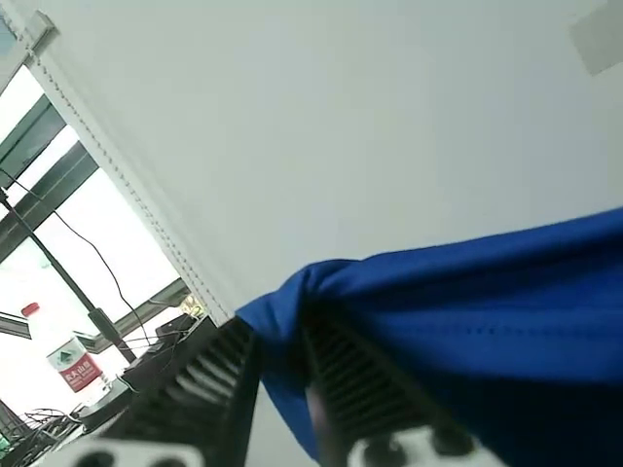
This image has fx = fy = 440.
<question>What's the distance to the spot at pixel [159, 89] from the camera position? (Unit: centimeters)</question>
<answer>61.9 centimeters</answer>
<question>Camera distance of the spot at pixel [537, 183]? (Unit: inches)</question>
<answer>20.8 inches</answer>
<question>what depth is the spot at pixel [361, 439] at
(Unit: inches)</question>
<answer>3.2 inches</answer>
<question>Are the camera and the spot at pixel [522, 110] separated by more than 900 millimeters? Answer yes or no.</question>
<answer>no</answer>
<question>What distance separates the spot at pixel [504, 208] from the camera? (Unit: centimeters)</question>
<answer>54.6 centimeters</answer>
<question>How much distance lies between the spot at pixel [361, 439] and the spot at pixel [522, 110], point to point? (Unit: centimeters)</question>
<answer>52.9 centimeters</answer>
